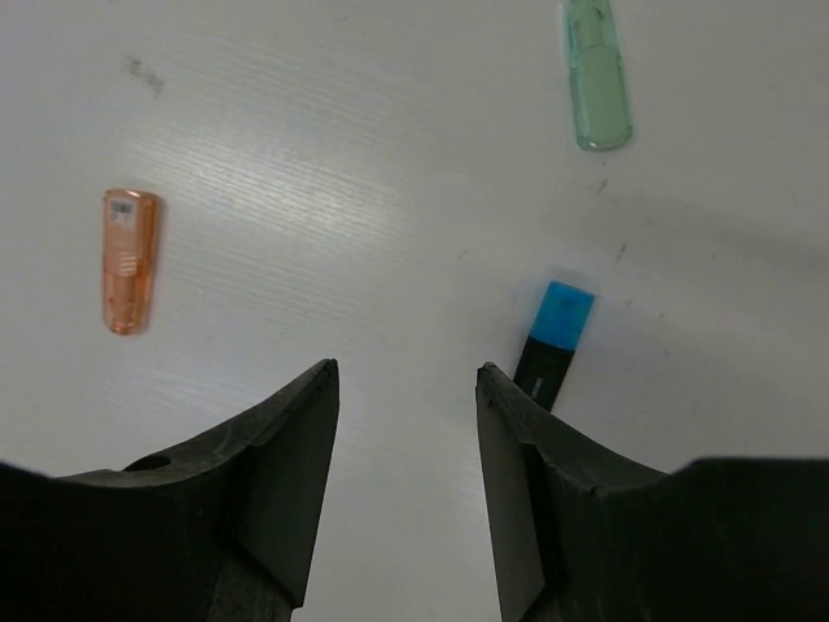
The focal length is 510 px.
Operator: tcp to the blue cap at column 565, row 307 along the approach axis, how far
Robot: 9.6 centimetres forward.
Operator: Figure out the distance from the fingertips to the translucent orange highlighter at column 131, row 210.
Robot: About 22.0 centimetres.
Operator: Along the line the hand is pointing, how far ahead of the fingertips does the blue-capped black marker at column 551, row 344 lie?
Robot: The blue-capped black marker at column 551, row 344: 8.2 centimetres.
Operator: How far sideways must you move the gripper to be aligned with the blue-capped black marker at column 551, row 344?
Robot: Maybe 7.3 centimetres right.
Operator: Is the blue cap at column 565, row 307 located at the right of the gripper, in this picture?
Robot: yes
